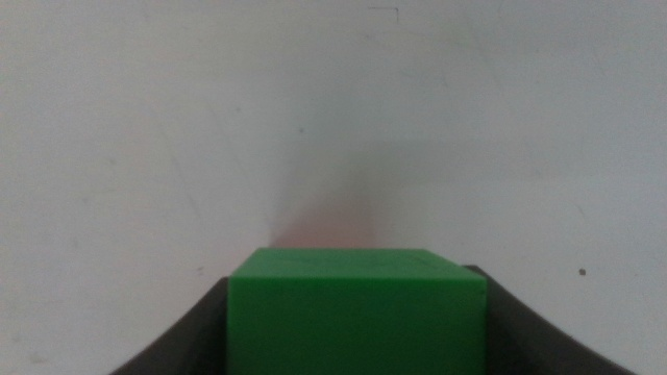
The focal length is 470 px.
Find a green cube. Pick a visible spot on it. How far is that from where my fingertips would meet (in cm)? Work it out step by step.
Where the fingertips would meet: pixel (348, 310), depth ≈ 11.9 cm
Green cube: pixel (339, 311), depth ≈ 10.8 cm
Forward = object depth − fingertip depth = 10.8 − 11.9 = -1.1 cm
Right of the fingertips ≈ -0.3 cm
Down from the fingertips ≈ -0.3 cm
Straight-line distance = √(forward² + right² + down²) = √((-1.1)² + (-0.3)² + (-0.3)²) = 1.2 cm
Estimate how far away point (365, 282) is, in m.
0.110
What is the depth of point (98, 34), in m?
0.203
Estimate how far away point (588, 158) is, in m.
0.232
